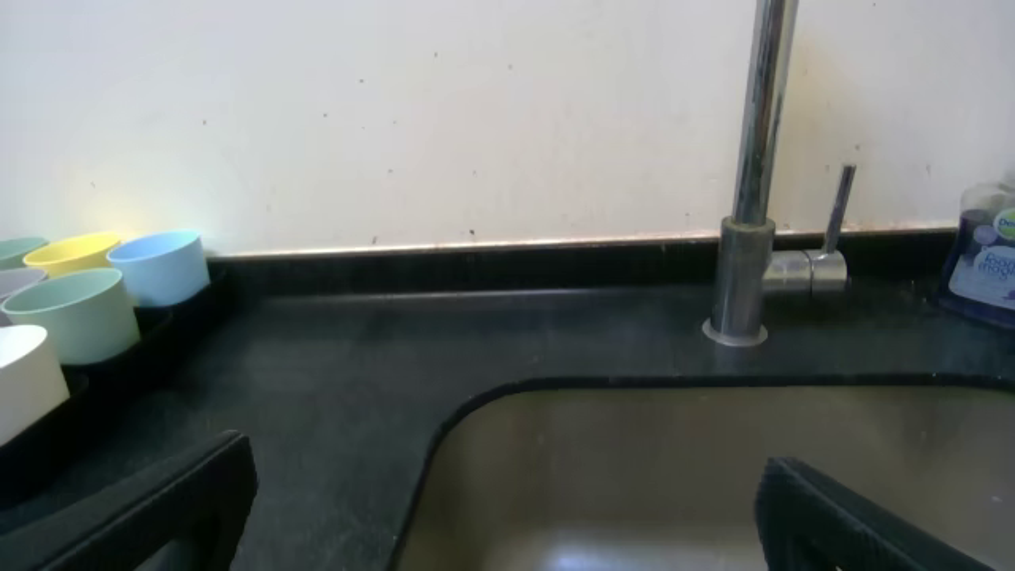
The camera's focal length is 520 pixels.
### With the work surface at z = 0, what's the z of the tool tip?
I'd estimate 170 mm.

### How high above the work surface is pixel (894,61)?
Its height is 191 mm.

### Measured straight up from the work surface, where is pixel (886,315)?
It's 0 mm up.

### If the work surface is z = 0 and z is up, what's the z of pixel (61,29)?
Its height is 275 mm.

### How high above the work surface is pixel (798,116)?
It's 152 mm up.

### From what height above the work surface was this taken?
It's 245 mm up.

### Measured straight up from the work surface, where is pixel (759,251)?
Its height is 80 mm.

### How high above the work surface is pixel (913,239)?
It's 39 mm up.

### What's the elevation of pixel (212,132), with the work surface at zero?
It's 176 mm up.

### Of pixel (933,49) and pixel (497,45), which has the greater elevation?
Pixel (497,45) is higher.

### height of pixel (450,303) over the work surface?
Its height is 0 mm.

